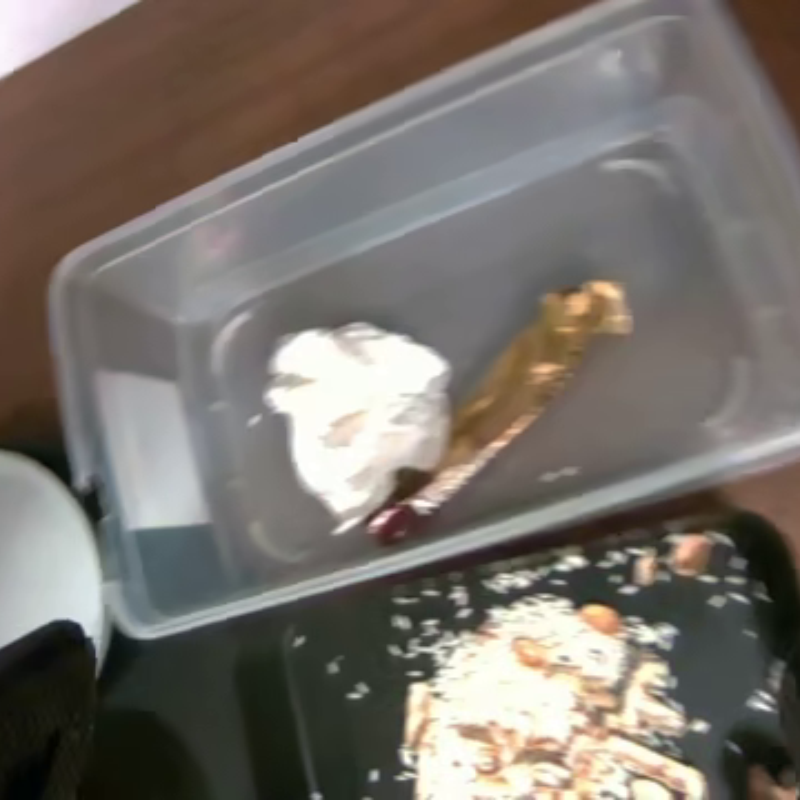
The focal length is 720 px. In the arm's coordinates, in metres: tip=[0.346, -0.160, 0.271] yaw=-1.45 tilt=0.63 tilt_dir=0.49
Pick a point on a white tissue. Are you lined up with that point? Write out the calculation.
White tissue: pixel (358, 410)
Going straight down, the gripper lands at: (580, 551)
Offset right in the picture ≈ -0.100 m
Offset up in the picture ≈ 0.067 m
Picture right, in the arm's axes = (cos(yaw), sin(yaw)) = (cos(-1.45), sin(-1.45)) = (0.121, -0.993)
Picture up, in the arm's axes = (-sin(yaw), cos(yaw)) = (0.993, 0.121)
Move = offset right × picture right + offset up × picture up = -0.100 × (0.121, -0.993) + 0.067 × (0.993, 0.121) = (0.054, 0.107) m
Goal = tip + move = (0.346, -0.160) + (0.054, 0.107) = (0.400, -0.053) m
Length of the move = √(0.054² + 0.107²) = 0.120 m
Lined up (within 0.02 m)? 0.120 ≥ 0.02, so no
